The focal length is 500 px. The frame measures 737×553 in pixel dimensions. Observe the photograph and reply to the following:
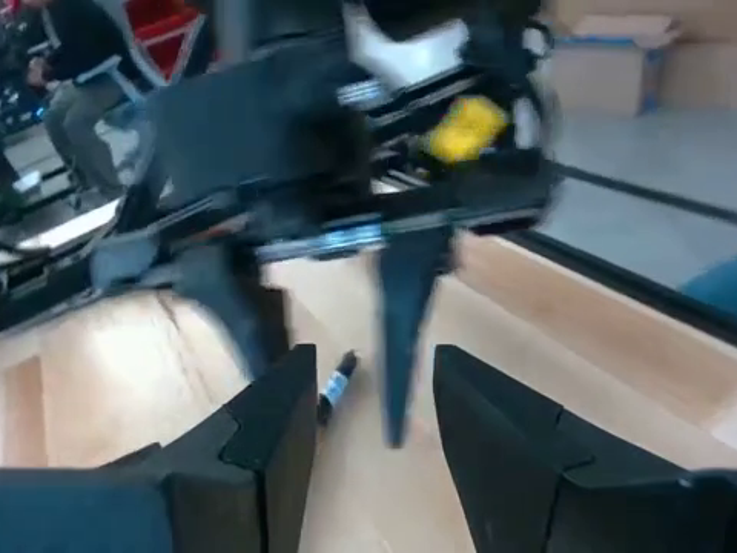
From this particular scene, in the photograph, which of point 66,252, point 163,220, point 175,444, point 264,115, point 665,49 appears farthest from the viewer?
point 665,49

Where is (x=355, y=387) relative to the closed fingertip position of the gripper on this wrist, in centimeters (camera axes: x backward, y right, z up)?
(-16.8, -1.0, -4.2)

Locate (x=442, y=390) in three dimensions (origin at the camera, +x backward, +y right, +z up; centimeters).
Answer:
(-9.9, 1.4, -2.2)

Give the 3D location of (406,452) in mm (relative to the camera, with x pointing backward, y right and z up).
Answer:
(-240, 18, -85)

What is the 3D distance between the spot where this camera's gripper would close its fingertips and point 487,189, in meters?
0.080

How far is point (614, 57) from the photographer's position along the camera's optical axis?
1919 millimetres

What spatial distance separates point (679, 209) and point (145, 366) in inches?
62.92

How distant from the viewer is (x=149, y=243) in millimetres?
192

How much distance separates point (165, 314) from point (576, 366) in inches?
11.27

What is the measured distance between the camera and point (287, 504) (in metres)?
0.064

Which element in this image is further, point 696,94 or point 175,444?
point 696,94

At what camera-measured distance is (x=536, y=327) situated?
11.22 inches

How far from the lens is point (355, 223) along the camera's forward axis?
178 millimetres

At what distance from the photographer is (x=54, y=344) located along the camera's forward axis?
0.371m

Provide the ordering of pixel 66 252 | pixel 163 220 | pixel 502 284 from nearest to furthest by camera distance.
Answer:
pixel 163 220 < pixel 502 284 < pixel 66 252

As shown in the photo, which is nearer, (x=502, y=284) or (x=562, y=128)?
(x=502, y=284)

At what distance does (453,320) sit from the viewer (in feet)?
0.994

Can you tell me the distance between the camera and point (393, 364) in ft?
0.598

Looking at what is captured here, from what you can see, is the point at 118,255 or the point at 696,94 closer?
the point at 118,255

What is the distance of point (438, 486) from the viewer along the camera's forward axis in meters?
0.224

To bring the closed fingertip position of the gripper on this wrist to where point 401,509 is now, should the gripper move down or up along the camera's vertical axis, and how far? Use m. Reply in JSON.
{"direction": "down", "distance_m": 0.083}

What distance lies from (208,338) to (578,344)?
0.233 m

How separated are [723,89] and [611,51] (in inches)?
15.99

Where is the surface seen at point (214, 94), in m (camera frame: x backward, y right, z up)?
(-0.143, -0.045, 0.053)

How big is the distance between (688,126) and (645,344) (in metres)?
1.982

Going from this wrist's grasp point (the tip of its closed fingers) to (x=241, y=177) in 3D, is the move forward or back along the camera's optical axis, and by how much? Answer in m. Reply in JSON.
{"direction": "forward", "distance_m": 0.035}

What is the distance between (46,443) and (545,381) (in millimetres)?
294
